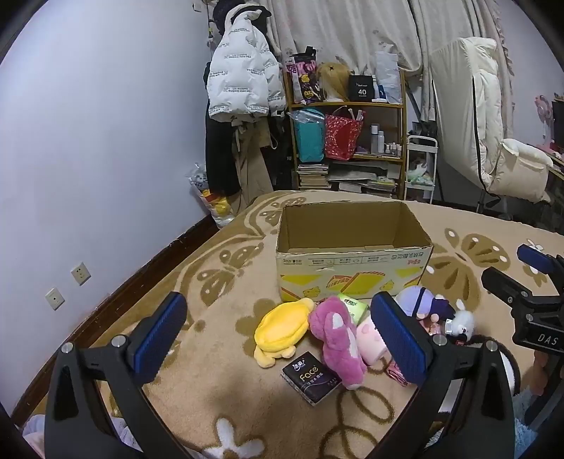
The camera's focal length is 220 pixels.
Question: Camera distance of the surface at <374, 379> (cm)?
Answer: The estimated depth of the surface at <374, 379> from the camera is 21.9 centimetres.

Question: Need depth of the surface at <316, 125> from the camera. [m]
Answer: The camera sees the surface at <316, 125> at a depth of 1.104 metres.

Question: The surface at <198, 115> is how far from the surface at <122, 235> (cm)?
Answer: Straight-line distance, the surface at <122, 235> to the surface at <198, 115>: 89.3 centimetres.

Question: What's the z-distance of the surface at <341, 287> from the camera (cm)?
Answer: The estimated depth of the surface at <341, 287> from the camera is 32.4 centimetres.

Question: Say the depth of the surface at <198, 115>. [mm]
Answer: Seen from the camera, the surface at <198, 115> lies at a depth of 1229 millimetres.

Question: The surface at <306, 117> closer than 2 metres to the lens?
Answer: Yes

